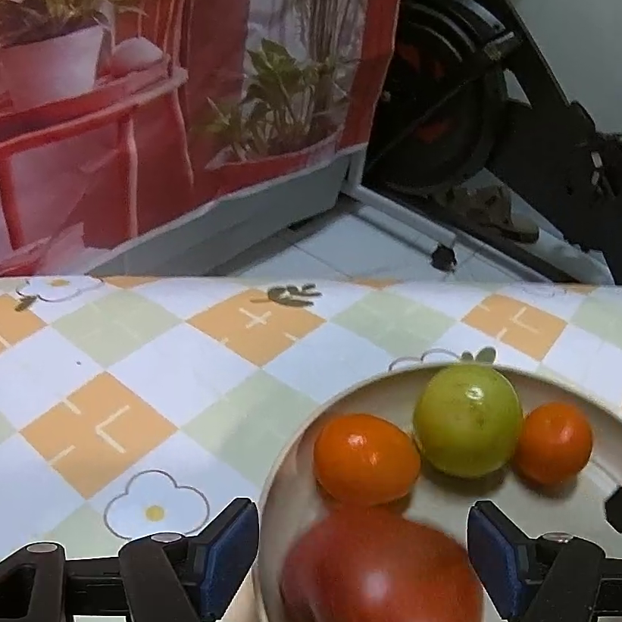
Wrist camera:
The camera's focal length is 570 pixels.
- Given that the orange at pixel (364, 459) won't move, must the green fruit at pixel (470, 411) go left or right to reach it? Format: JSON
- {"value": "left"}
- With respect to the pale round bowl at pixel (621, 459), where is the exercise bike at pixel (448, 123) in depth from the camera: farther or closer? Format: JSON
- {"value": "farther"}
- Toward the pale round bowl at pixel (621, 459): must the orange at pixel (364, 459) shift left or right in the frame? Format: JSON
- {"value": "right"}
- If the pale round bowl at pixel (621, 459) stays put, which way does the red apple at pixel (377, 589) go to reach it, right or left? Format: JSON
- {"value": "right"}
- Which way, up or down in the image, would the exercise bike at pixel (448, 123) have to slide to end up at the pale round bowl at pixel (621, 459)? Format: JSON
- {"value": "down"}
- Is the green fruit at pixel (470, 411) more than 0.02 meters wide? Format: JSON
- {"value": true}
